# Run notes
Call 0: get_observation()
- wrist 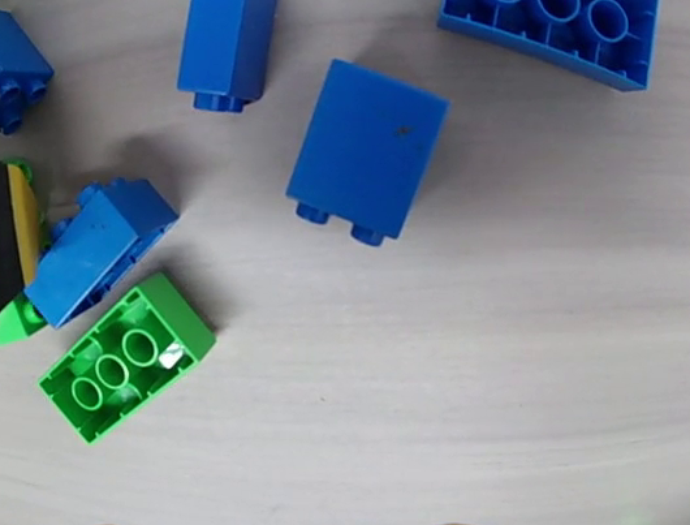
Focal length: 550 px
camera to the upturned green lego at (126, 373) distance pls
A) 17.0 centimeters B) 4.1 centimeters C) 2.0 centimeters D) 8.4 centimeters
A
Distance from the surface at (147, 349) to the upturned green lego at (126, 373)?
1.1 centimeters
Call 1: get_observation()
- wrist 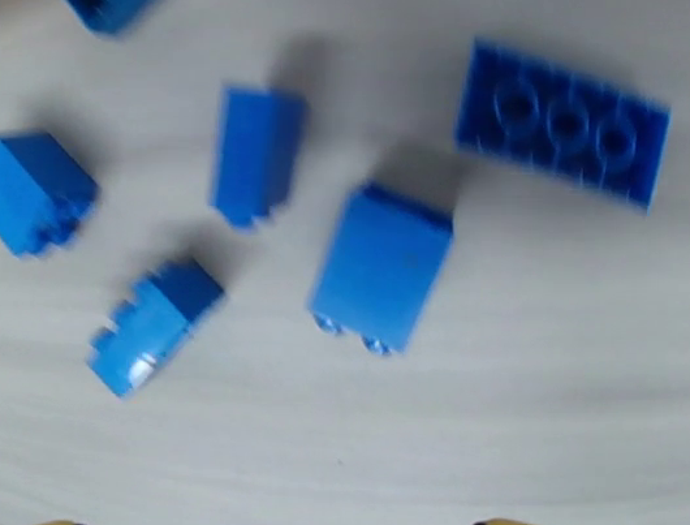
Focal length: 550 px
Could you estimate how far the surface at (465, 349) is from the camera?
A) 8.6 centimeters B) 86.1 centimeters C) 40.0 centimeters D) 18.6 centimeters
D
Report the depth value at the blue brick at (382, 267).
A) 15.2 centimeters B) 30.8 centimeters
A
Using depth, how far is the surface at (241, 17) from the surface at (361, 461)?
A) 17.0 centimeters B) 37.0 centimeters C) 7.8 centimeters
A
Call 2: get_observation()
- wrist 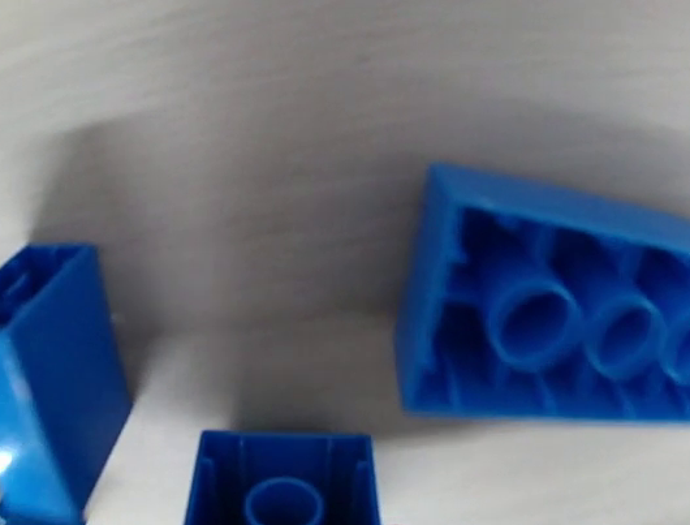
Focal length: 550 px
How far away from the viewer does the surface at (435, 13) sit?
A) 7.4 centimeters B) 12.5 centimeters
A
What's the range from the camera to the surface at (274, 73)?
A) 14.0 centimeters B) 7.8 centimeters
B
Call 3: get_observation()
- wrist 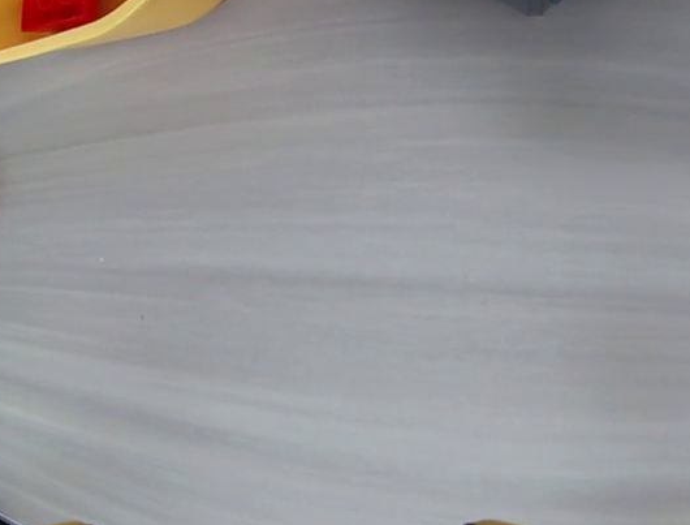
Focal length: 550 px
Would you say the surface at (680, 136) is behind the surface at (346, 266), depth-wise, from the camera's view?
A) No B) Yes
A
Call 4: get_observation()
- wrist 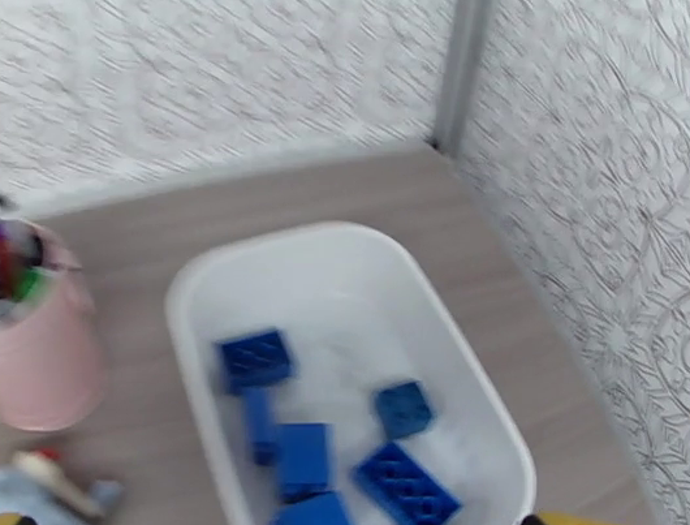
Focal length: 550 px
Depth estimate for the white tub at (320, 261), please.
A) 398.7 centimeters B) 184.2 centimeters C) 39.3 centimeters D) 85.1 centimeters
C
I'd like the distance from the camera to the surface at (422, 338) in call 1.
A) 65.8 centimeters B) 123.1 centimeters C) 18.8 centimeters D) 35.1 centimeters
C
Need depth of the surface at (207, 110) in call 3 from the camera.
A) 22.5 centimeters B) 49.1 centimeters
A
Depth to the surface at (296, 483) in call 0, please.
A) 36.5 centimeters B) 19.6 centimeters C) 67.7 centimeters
B
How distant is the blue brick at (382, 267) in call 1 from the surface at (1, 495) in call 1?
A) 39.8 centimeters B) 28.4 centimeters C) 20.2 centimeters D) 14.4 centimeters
B
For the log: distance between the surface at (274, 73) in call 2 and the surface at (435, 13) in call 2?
2.6 centimeters
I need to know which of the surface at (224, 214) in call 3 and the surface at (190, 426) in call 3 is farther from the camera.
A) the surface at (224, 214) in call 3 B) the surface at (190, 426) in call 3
B
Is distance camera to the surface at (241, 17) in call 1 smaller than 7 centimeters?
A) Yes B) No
B
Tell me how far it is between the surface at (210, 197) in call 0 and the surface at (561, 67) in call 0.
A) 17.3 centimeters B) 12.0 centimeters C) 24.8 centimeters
B
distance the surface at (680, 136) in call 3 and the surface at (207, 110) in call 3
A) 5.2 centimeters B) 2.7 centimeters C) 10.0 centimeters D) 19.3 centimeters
D
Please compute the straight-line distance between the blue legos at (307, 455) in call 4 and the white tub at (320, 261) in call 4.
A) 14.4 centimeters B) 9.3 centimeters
A
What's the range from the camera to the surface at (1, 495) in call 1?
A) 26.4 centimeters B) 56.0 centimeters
A
